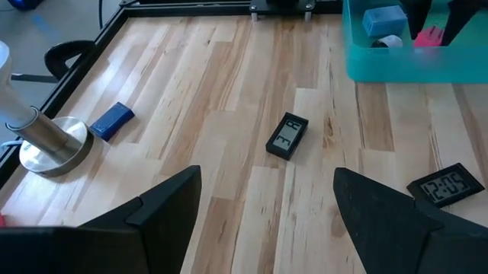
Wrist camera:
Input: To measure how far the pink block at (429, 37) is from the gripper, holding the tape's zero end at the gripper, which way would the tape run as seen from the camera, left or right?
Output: right
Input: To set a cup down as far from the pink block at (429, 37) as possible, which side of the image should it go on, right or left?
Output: left
